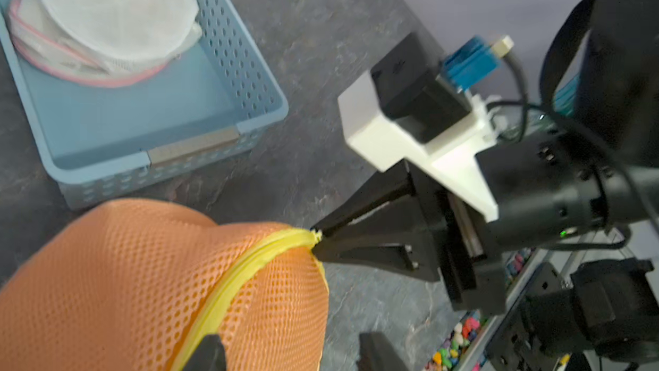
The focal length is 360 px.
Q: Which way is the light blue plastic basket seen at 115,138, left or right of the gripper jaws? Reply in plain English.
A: Horizontally, the light blue plastic basket seen at 115,138 is offset from the gripper to the left.
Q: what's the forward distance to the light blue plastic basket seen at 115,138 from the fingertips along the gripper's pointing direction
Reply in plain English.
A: Looking down the gripper's axis, the fingertips are behind the light blue plastic basket seen at 115,138 by 259 mm.
